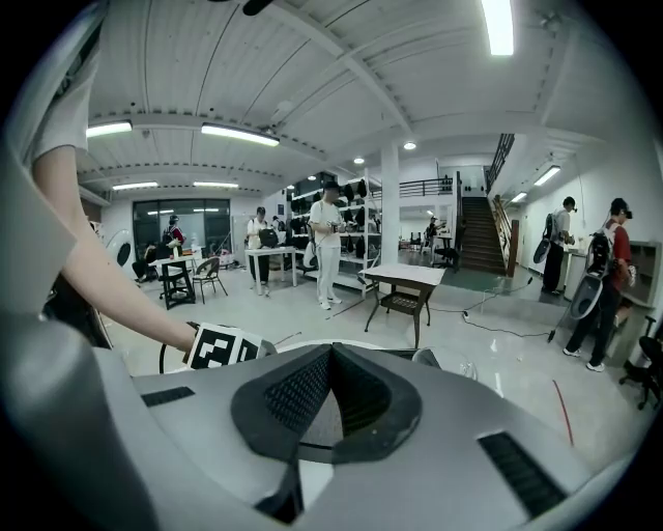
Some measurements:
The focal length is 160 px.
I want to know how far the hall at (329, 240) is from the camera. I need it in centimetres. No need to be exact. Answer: about 189 cm
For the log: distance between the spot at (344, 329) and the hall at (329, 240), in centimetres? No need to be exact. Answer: about 105 cm
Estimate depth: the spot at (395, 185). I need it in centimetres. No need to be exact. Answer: about 227 cm
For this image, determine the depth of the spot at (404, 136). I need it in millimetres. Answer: about 1935 mm
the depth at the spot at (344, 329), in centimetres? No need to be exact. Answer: about 164 cm
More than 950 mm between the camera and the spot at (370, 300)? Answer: yes
